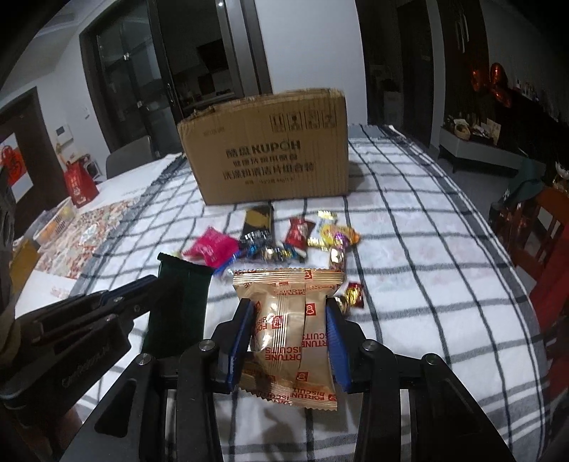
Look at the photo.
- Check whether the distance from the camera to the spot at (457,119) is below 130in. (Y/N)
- Y
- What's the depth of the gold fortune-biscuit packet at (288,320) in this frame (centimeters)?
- 10.2cm
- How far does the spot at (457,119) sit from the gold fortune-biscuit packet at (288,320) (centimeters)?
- 247.7cm
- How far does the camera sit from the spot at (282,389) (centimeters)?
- 9.0cm
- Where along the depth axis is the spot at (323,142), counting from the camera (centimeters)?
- 25.9cm
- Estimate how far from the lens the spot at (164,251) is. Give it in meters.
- 0.297m
